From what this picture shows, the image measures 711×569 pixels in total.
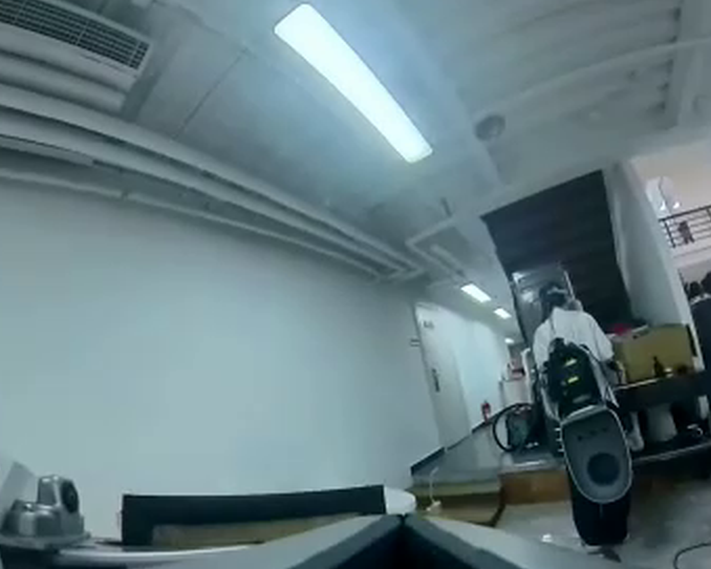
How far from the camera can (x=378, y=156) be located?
2.36 m

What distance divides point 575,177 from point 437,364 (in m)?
2.78

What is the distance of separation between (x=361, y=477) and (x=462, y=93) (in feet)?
9.31

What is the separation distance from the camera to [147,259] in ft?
5.55

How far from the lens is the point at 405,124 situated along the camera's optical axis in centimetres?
169.7

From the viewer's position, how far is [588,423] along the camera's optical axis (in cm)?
112.8

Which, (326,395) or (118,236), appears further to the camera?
(326,395)

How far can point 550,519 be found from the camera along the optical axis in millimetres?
1490

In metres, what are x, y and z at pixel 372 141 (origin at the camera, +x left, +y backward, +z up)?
(-0.099, -2.215, 0.997)

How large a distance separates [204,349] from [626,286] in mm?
4099

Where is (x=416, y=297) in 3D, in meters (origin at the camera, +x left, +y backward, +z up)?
(-0.829, -4.321, -0.158)

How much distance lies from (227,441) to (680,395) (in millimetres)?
2630

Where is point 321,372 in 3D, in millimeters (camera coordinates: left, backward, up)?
(269, -2376, -667)

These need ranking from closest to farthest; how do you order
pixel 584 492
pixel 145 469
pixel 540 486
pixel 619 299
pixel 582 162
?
pixel 584 492 → pixel 145 469 → pixel 540 486 → pixel 582 162 → pixel 619 299

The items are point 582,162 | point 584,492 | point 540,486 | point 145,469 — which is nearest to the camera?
point 584,492

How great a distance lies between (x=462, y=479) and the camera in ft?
7.50

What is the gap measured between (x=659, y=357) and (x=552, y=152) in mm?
1801

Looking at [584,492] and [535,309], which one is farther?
[535,309]

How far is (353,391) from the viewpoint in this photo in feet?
8.41

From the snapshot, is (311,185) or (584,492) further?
(311,185)

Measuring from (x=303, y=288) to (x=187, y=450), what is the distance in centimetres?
151.4

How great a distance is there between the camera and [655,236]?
6.331ft

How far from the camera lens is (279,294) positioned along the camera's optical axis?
238.1 cm
